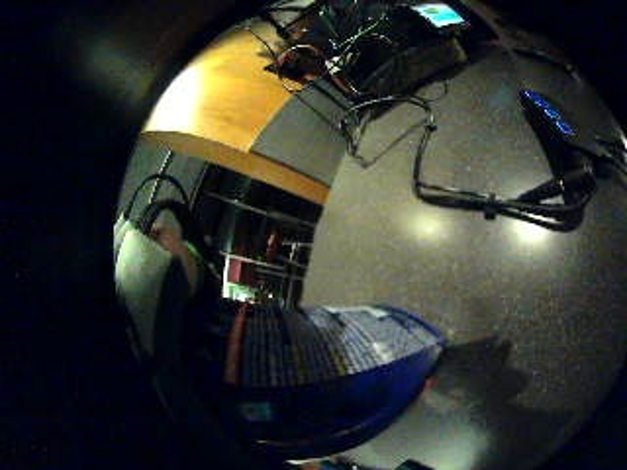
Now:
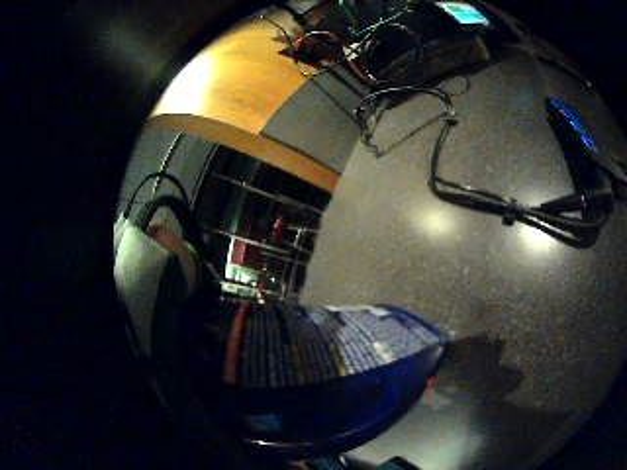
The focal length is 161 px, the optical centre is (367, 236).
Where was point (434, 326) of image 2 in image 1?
[431, 325]
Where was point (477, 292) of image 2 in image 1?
[467, 288]
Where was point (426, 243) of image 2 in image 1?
[415, 246]
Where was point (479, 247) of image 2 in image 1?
[465, 244]
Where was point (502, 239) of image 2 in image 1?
[486, 234]
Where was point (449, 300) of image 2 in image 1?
[442, 299]
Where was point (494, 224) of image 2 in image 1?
[477, 220]
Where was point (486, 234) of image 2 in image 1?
[471, 230]
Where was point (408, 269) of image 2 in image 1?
[400, 272]
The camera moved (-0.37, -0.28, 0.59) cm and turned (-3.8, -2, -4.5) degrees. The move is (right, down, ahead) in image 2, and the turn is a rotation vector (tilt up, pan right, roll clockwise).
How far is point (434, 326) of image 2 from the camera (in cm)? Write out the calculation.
In image 1: (431, 325)
Lens distortion: too large to triangulate
Depth by eye ≈ 9.4 cm
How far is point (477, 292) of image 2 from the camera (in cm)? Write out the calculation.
In image 1: (467, 288)
Lens distortion: too large to triangulate
Depth by eye ≈ 8.3 cm
